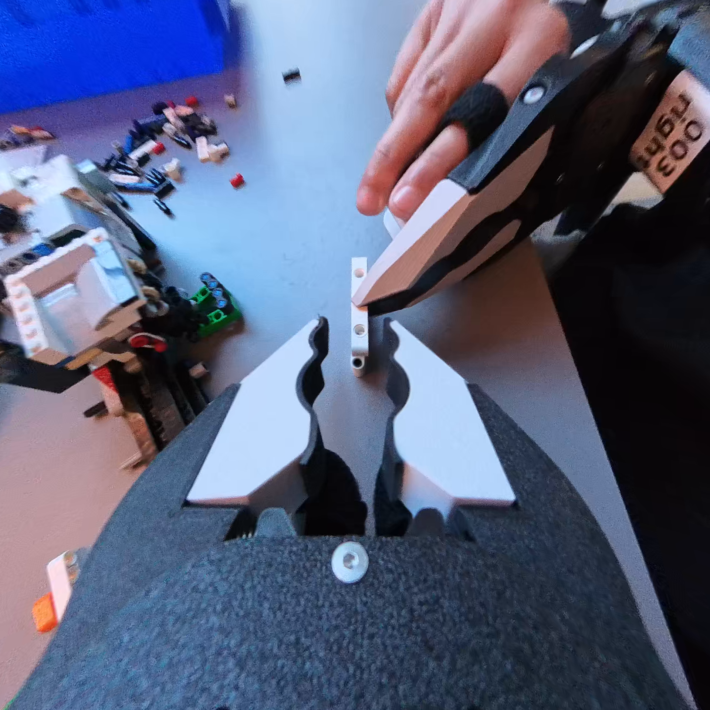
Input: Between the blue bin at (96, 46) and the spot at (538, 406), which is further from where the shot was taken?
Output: The blue bin at (96, 46).
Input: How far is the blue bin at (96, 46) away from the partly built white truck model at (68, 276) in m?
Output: About 0.271m.
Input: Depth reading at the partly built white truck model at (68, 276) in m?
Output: About 0.137m.
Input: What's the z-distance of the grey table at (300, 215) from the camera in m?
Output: About 0.219m.
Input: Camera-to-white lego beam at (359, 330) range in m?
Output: About 0.146m.
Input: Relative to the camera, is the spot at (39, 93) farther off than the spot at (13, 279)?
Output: Yes.
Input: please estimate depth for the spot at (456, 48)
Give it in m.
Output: About 0.126m.
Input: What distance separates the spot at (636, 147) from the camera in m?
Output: About 0.149m.
